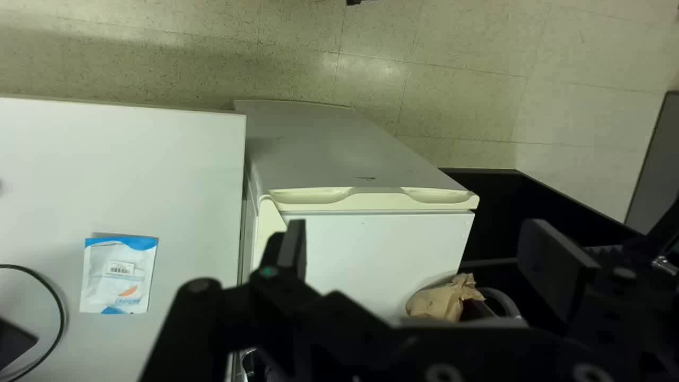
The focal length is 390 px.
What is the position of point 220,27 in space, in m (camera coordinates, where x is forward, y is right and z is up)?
(1.396, -0.427, 0.592)

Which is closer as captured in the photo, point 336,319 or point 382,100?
point 336,319

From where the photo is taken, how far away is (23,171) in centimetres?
73.7

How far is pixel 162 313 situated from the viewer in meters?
0.936

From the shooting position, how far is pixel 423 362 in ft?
0.243

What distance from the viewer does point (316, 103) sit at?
1.608 metres

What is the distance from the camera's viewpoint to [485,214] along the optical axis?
1.928 m

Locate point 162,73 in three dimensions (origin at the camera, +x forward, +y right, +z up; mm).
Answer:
(1403, -639, 428)

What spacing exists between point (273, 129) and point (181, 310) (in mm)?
1083

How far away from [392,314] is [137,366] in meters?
0.650

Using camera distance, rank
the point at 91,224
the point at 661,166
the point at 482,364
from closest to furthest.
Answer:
the point at 482,364
the point at 91,224
the point at 661,166

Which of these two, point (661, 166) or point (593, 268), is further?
point (661, 166)

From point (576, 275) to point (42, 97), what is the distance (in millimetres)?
876

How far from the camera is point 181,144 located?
2.606 feet

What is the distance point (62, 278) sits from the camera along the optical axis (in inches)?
33.07

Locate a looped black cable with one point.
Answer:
(62,310)

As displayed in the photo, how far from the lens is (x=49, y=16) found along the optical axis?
1248 millimetres

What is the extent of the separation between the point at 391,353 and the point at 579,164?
2.451 m
